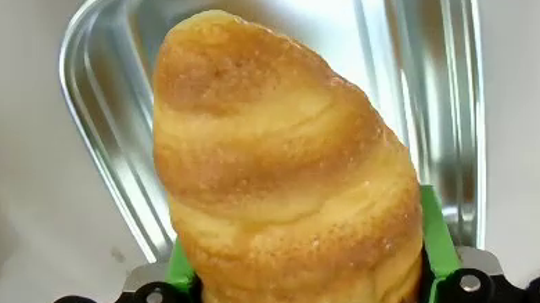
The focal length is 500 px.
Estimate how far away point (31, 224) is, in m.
0.226
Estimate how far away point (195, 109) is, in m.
0.092
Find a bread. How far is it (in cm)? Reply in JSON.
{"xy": [290, 183], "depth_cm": 9.2}
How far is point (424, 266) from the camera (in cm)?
11.0
